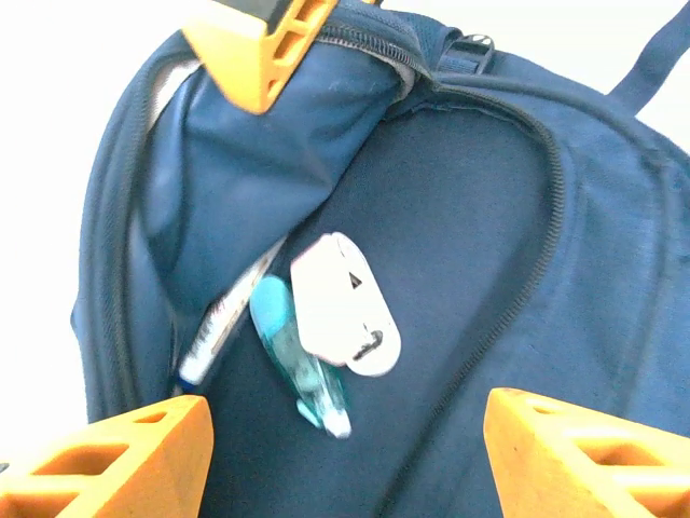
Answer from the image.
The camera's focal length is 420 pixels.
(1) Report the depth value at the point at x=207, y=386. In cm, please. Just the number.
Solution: 22.9
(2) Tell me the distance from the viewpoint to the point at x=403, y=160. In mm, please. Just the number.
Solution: 211
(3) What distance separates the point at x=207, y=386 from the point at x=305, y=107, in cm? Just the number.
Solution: 15.8
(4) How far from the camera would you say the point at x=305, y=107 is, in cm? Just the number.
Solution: 15.7
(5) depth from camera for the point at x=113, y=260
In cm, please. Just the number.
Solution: 13.7
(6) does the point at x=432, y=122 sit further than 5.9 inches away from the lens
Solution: Yep
